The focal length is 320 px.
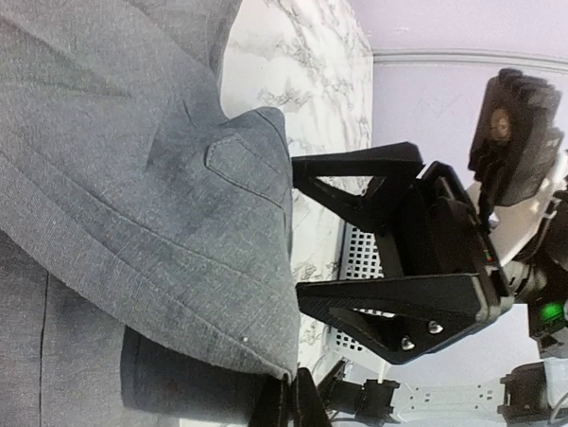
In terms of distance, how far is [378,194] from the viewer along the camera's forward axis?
0.190 meters

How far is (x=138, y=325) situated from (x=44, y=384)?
0.247ft

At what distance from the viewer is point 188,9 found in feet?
0.497

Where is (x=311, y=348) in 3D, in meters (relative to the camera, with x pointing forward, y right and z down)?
(0.442, 0.040, 0.199)

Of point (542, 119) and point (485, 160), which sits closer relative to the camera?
point (542, 119)

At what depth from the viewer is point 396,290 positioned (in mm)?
118

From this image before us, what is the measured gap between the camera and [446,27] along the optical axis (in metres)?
0.570

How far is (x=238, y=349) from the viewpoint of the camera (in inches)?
3.68

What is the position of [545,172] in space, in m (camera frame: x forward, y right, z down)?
(0.094, 0.101, -0.016)

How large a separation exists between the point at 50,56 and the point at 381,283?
0.165 metres

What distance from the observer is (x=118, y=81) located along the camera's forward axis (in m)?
0.125

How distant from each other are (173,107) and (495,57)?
0.817 meters

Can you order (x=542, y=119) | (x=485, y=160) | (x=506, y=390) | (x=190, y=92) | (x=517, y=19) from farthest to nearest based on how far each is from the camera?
(x=517, y=19) → (x=506, y=390) → (x=190, y=92) → (x=485, y=160) → (x=542, y=119)

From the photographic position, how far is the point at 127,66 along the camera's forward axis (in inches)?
5.03

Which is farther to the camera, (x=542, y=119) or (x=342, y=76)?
(x=342, y=76)

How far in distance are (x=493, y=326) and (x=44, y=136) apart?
0.788 metres

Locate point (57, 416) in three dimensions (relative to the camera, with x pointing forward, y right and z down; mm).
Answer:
(107, -112, 99)

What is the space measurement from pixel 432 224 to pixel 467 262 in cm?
3.4

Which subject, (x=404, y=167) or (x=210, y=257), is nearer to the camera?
(x=210, y=257)

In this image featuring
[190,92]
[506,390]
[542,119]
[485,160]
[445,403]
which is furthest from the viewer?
[445,403]

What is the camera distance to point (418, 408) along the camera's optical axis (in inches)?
16.14

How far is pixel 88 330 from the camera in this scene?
0.421 ft

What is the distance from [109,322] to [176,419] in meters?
0.084
